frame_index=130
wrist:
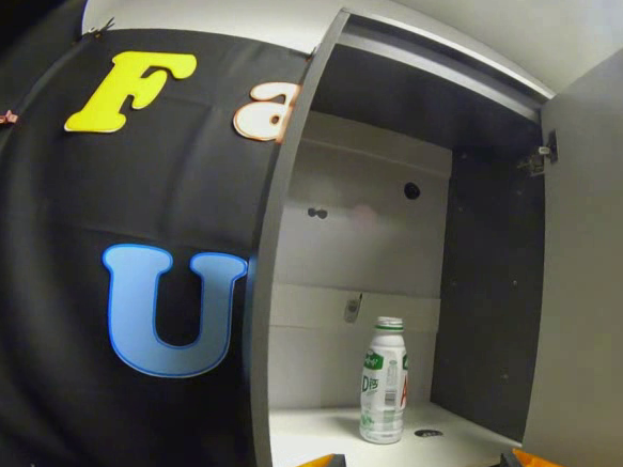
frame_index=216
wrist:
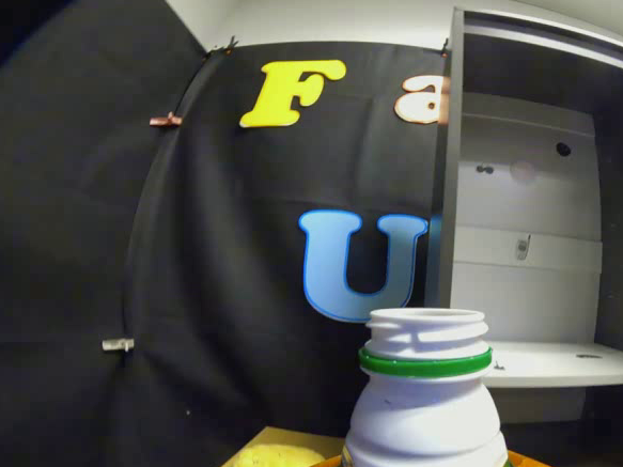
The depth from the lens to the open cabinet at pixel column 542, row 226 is 0.58 m.
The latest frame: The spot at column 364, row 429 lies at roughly 0.08 m from the camera.
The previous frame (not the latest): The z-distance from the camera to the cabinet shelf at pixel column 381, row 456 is 0.35 m.
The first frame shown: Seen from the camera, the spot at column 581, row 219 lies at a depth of 0.34 m.
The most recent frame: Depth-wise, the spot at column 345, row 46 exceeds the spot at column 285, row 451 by 0.55 m.
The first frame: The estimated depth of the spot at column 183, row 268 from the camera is 0.70 m.
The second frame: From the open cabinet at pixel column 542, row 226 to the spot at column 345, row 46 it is 0.94 m.
